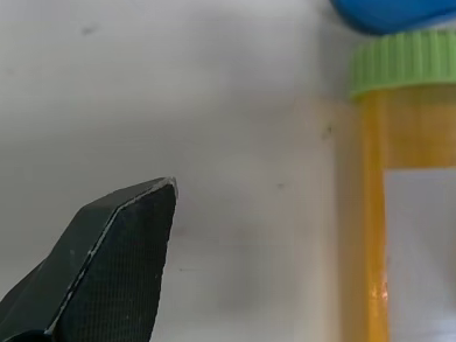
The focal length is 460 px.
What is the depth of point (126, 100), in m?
0.124
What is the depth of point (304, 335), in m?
0.122
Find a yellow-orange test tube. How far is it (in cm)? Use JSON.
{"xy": [422, 84], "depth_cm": 11.2}
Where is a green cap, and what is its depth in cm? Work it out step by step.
Position in the image: (429, 57)
Edge pixels: (424, 30), (425, 84)
Span in pixels = √((425 − 424)² + (84 − 30)²) = 54 px
Actual span ≈ 1.3 cm
Distance from the camera = focal length × actual span / span in pixels = 460 × 1.3 / 54 = 11.1 cm
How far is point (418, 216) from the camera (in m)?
0.108
